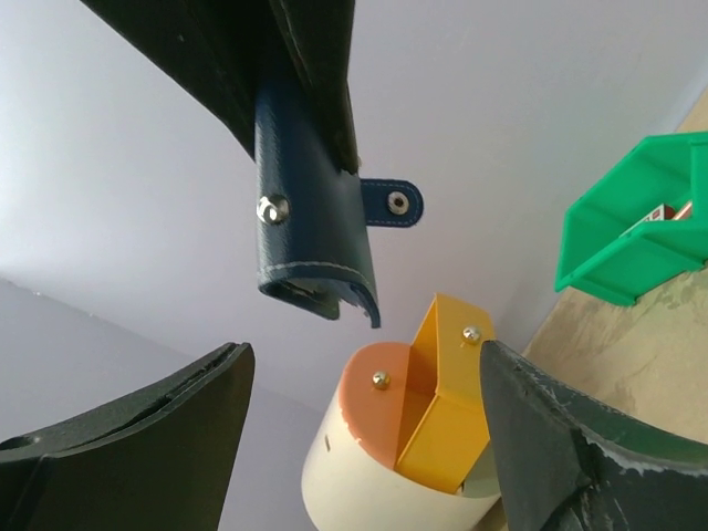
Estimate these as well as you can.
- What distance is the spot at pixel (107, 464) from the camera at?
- 0.072 meters.
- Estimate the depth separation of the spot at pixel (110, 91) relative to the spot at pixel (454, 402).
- 0.264 meters.
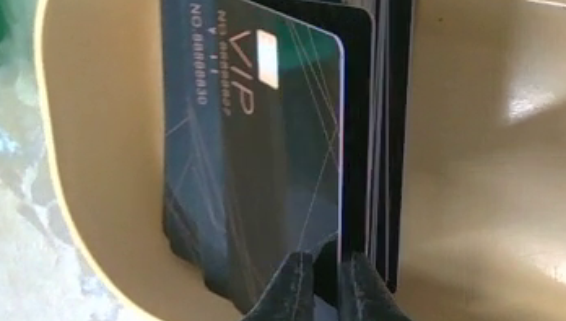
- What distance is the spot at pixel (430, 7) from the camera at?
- 0.158 meters.
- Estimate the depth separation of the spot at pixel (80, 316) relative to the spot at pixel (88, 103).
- 0.110 meters.
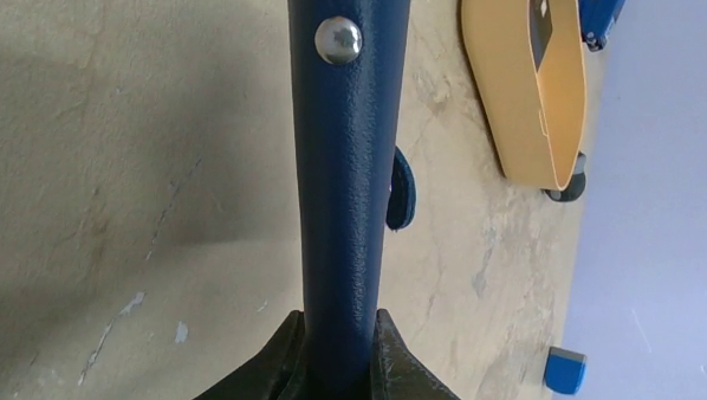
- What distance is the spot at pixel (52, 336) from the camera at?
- 0.133 meters.
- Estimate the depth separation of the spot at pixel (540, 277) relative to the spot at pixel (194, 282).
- 0.372 meters.
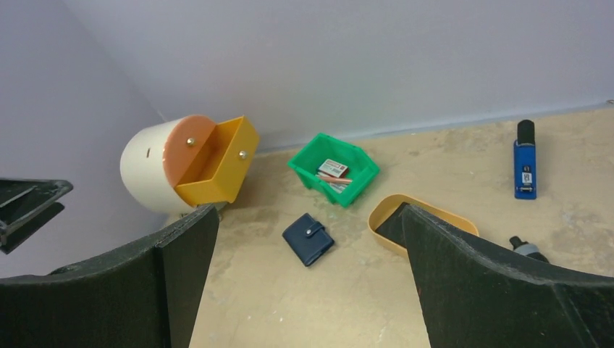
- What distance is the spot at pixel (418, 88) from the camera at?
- 0.714 meters.
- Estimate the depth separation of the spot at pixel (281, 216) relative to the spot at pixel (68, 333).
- 0.694 meters.
